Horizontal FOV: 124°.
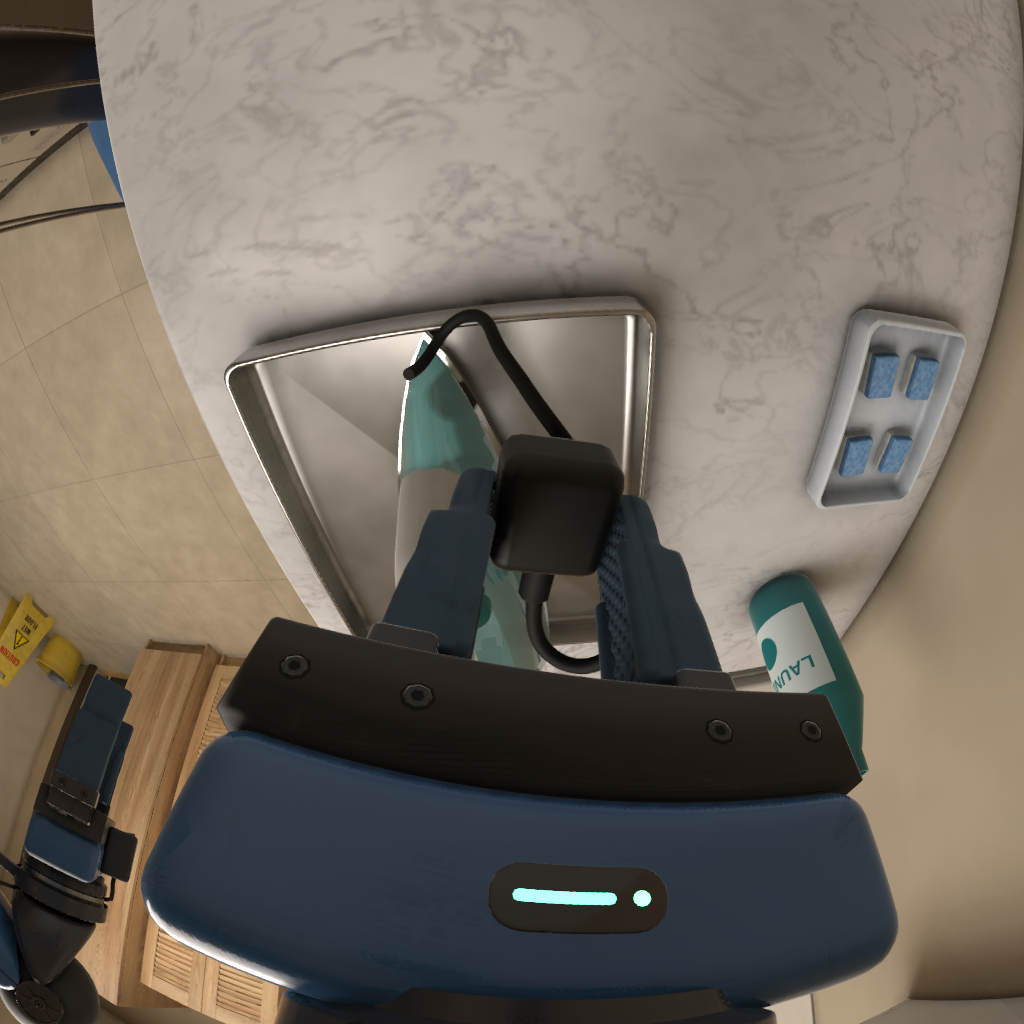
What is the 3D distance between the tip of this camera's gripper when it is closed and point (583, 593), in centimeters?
27.3

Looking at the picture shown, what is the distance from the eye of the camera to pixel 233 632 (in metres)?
1.993

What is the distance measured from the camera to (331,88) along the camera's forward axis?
0.526ft

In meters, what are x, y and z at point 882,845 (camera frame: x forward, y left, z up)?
(0.346, -0.448, -0.403)

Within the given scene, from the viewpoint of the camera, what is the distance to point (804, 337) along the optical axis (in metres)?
0.254

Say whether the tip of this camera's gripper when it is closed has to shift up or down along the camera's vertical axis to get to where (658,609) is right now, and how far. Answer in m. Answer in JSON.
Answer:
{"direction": "down", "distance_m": 0.019}

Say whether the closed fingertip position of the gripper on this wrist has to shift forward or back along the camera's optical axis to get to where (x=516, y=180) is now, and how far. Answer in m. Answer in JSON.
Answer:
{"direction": "forward", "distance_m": 0.049}

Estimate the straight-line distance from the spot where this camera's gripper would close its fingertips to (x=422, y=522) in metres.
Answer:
0.086

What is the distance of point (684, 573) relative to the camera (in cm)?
11.1

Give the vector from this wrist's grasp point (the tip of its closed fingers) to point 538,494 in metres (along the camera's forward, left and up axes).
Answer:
(-0.025, 0.005, 0.007)

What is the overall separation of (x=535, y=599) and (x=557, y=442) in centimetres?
5.3

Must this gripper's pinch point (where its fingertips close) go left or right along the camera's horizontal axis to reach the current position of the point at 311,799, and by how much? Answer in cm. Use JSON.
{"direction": "left", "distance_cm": 3.4}

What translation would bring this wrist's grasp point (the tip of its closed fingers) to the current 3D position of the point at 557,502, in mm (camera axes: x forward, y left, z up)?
(-23, -1, 5)

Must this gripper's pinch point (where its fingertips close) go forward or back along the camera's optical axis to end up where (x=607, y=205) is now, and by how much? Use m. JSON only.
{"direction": "forward", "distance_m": 0.057}

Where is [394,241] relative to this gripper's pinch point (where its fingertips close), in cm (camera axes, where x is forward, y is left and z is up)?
(6.9, 7.5, 14.8)

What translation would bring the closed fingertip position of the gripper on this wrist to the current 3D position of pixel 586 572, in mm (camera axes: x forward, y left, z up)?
(-8, -11, -16)

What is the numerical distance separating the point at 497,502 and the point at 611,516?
33 mm

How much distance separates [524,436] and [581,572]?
0.045 meters

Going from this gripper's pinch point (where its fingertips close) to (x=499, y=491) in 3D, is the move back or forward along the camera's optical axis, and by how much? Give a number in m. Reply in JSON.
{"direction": "back", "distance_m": 0.020}

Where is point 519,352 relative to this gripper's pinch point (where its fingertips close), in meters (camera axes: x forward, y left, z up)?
(0.112, 0.008, 0.095)
